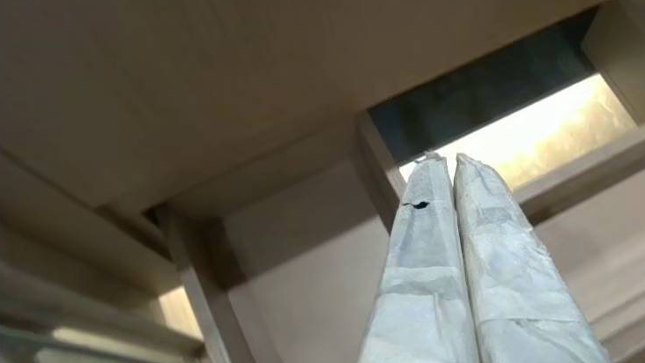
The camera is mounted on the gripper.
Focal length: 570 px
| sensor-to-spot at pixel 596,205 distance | 80.8 cm |
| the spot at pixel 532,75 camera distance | 89.6 cm |
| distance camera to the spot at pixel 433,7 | 57.8 cm |
